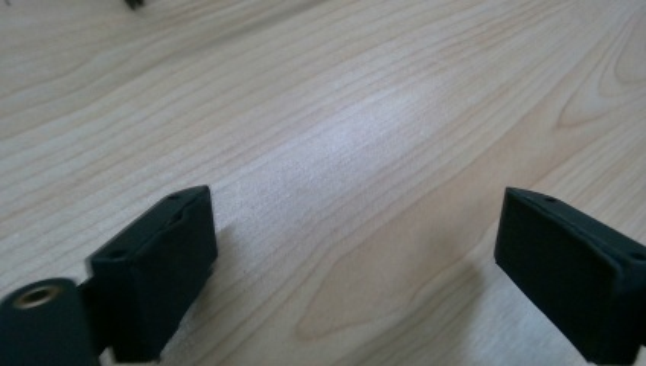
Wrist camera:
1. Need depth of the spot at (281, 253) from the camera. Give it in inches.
Approximately 4.0 inches.
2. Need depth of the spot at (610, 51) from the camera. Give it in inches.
Approximately 6.2 inches.
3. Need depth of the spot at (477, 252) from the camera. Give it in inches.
Approximately 4.2 inches.
